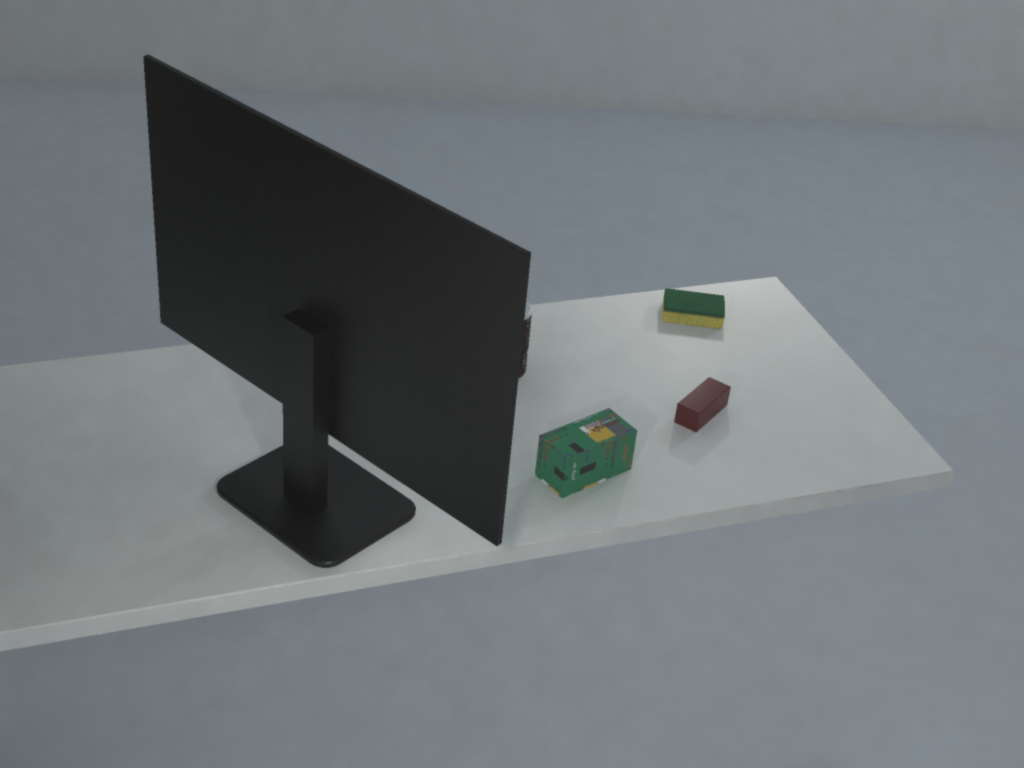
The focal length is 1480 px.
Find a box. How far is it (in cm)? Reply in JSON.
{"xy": [585, 452], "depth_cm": 190.9}
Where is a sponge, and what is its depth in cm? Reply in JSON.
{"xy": [693, 308], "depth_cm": 229.9}
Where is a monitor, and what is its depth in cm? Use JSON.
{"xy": [336, 321], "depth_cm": 169.7}
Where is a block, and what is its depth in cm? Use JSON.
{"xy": [702, 404], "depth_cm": 207.4}
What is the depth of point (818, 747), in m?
2.578
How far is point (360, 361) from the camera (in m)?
1.696
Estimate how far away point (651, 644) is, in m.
2.753
